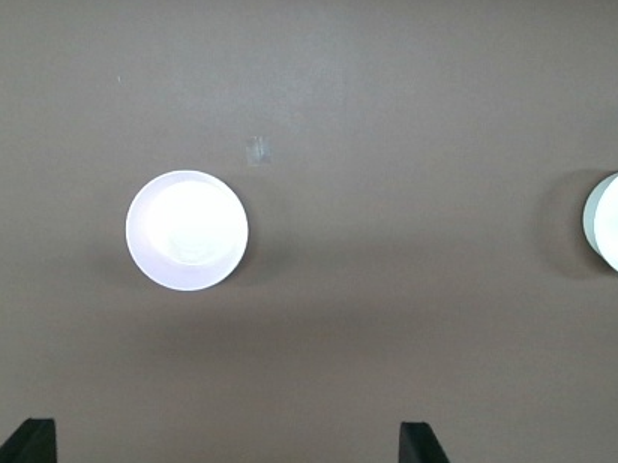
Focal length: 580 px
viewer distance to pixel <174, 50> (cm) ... 57.8
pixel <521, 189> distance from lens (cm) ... 62.2
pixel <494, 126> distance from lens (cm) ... 61.2
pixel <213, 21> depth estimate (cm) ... 57.7
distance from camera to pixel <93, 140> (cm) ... 58.3
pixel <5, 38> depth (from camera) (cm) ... 56.3
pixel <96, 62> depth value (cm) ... 57.3
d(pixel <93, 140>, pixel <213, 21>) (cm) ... 17.3
